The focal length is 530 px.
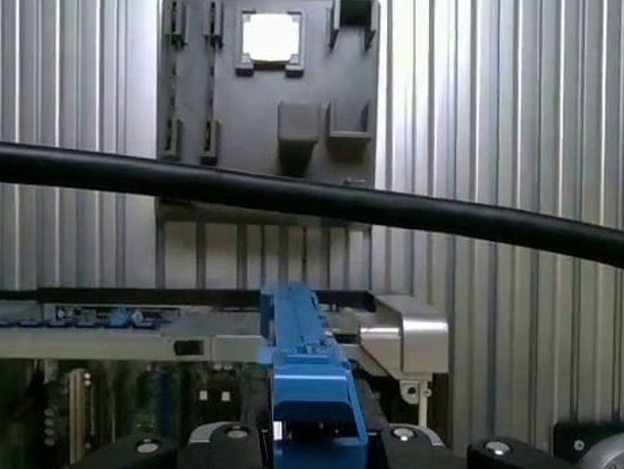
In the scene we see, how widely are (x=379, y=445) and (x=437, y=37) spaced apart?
48.3 centimetres

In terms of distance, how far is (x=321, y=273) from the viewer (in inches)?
20.34

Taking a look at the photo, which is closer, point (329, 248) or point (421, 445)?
point (421, 445)

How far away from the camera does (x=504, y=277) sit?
1.721 feet

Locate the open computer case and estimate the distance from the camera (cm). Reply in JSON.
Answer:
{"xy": [104, 330], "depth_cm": 35.0}

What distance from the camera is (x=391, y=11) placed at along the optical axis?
1.711 ft

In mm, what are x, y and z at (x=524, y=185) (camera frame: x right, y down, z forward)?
(201, -47, 526)

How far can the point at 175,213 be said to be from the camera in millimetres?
501

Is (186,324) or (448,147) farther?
(448,147)

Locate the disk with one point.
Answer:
(298,330)

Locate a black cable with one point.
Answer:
(240, 190)

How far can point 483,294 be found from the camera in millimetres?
523

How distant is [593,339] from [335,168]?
0.297m

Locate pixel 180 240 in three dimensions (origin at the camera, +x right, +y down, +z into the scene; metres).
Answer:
(-0.127, 0.006, 0.507)

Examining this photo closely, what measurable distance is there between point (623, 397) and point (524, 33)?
14.24 inches

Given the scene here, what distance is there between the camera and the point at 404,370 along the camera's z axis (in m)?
0.348

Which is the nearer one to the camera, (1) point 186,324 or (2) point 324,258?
(1) point 186,324

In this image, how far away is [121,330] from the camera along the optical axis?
35.0 cm

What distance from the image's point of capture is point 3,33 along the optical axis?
49.8 centimetres

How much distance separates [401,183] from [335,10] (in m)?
0.167
